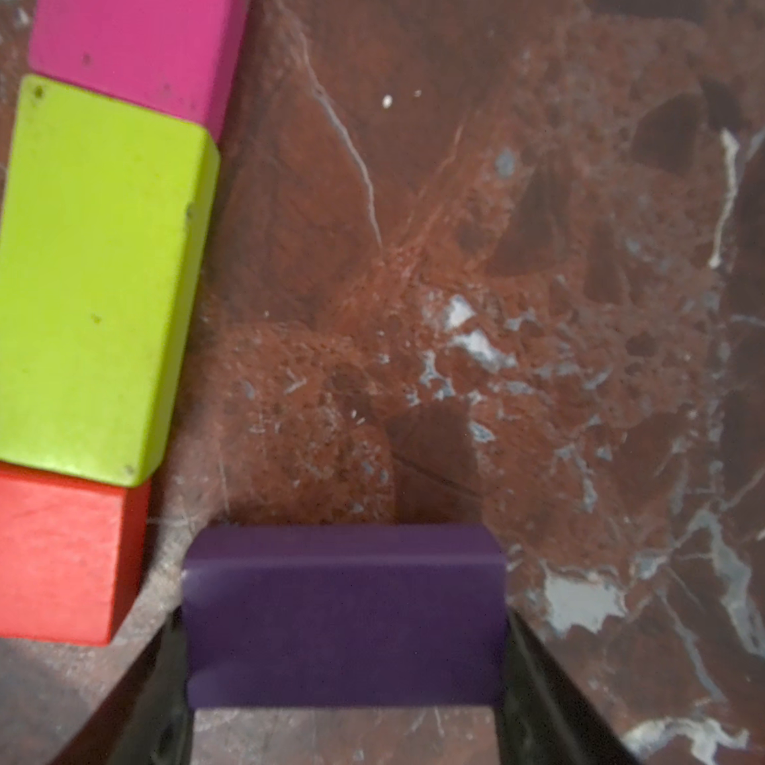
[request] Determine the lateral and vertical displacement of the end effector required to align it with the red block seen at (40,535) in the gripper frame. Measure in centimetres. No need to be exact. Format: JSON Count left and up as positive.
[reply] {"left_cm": 5, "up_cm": 3}
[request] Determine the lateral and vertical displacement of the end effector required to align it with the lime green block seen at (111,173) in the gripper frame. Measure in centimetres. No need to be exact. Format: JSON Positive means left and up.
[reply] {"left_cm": 4, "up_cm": 8}
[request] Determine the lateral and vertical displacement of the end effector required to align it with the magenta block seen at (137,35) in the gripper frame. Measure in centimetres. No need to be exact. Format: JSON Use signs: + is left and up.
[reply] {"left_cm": 3, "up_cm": 10}
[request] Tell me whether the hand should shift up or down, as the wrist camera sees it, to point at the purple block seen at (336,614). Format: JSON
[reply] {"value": "up"}
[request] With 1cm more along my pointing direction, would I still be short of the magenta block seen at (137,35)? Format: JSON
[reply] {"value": true}
